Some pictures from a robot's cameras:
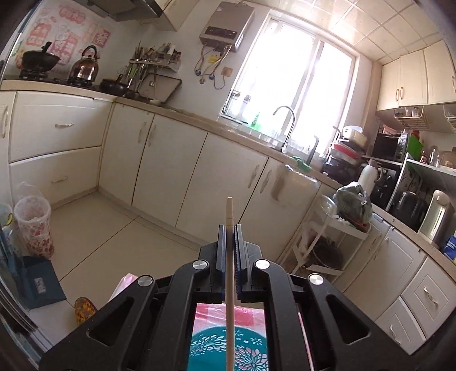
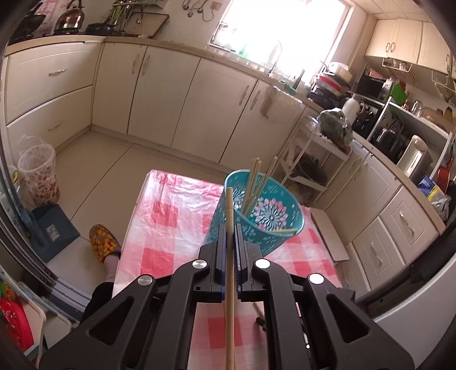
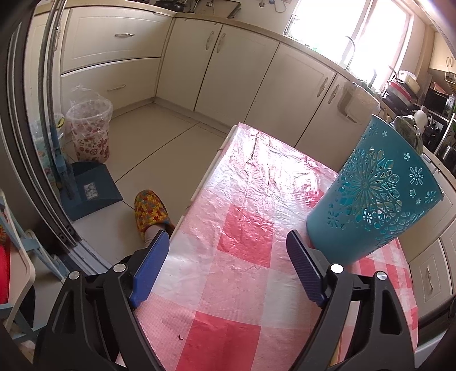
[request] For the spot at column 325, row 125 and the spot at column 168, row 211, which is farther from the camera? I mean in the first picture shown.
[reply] The spot at column 325, row 125.
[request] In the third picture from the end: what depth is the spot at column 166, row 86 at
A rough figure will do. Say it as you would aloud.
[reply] One hundred thirty-four centimetres.
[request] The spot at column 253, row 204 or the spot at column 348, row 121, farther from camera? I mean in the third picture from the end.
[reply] The spot at column 348, row 121.
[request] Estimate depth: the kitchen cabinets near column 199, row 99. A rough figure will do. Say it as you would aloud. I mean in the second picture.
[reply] One hundred one centimetres.
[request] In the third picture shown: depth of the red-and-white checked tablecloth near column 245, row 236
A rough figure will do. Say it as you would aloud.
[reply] Seventeen centimetres.
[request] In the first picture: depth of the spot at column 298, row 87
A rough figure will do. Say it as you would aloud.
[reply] One hundred thirty-eight centimetres.
